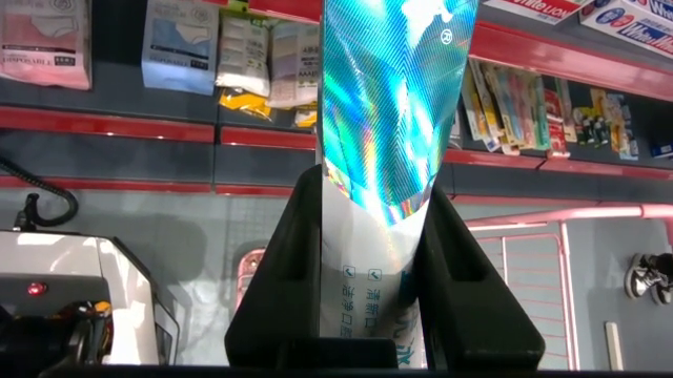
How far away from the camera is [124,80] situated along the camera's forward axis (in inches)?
24.16

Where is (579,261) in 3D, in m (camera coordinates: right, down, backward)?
(1.135, 0.322, -1.551)

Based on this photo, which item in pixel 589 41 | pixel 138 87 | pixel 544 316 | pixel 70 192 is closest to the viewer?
pixel 589 41

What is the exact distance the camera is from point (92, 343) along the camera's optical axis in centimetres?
78.2

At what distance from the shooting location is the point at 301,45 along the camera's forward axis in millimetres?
667

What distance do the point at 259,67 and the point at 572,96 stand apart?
91.7 centimetres

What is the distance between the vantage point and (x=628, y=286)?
1.62 metres

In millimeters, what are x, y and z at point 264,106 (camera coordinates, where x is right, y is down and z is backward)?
(-133, -168, -680)

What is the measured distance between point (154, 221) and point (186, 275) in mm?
195

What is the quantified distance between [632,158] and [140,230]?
152.1 centimetres

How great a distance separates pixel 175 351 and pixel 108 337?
0.733 ft

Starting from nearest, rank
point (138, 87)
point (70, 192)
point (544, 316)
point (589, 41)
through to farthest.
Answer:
point (589, 41) < point (138, 87) < point (70, 192) < point (544, 316)

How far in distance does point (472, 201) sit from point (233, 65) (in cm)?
104.5

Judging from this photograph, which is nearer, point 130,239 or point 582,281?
point 130,239

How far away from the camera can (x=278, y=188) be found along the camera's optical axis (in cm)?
108.3

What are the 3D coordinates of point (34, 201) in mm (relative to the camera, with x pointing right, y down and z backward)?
(-802, 25, -930)

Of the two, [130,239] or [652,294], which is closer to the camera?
[130,239]

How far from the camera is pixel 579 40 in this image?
15.84 inches

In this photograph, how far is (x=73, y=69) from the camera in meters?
0.56

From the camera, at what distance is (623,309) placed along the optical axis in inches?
63.11

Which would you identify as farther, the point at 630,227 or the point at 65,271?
the point at 630,227

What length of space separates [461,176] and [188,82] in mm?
998

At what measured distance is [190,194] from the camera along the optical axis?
1.08m
